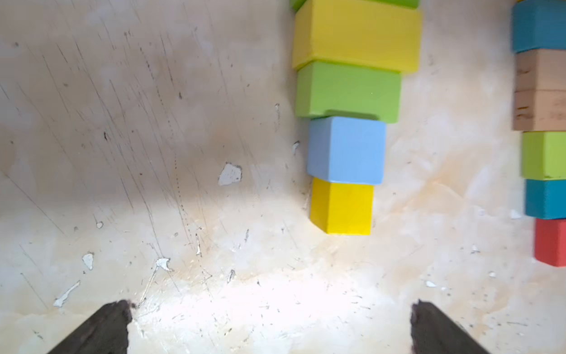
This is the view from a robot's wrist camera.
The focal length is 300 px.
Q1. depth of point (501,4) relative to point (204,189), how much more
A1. 0.042m

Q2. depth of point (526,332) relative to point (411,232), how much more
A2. 0.038m

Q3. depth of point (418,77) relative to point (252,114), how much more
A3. 0.027m

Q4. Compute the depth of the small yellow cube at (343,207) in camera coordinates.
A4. 0.157m

